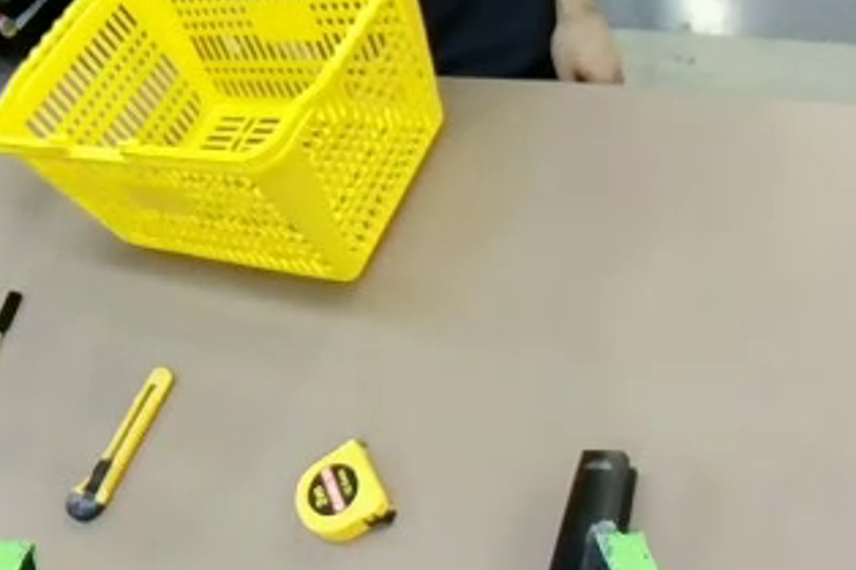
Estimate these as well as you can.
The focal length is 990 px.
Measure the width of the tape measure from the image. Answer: Around 2.3 inches
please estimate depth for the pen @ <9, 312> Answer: Around 38.5 inches
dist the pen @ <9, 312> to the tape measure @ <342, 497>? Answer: Around 18.6 inches
